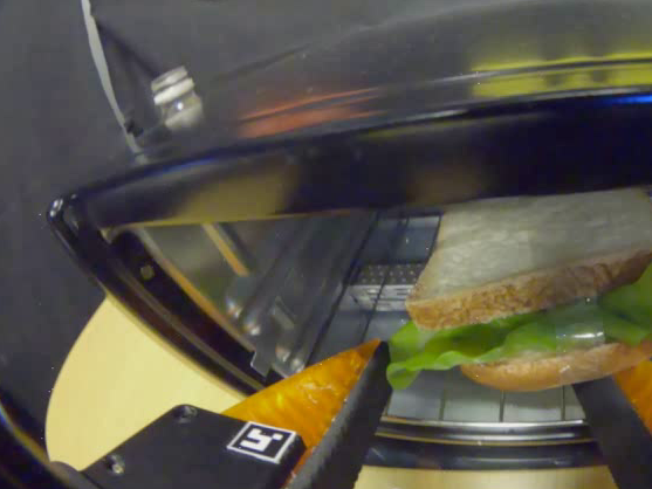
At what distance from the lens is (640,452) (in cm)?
5.3

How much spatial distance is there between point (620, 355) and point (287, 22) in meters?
0.569

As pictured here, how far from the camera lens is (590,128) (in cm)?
5.3

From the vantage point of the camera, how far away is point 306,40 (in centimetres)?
47.1

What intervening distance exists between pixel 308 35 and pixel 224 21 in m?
0.157

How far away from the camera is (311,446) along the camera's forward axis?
0.301ft

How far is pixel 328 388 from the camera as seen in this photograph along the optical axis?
12.2 cm

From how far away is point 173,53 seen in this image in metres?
0.551

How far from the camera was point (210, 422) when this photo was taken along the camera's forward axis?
91mm

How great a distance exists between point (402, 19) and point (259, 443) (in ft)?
1.678

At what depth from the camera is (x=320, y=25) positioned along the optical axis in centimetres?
44.8

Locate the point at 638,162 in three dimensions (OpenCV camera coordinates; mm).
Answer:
(60, -18, 53)

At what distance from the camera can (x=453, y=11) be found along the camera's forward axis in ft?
1.206

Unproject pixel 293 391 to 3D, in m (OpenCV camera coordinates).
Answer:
(-0.015, 0.055, 0.120)

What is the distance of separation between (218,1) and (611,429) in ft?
2.222

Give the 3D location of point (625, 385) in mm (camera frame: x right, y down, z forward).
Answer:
(89, 57, 85)
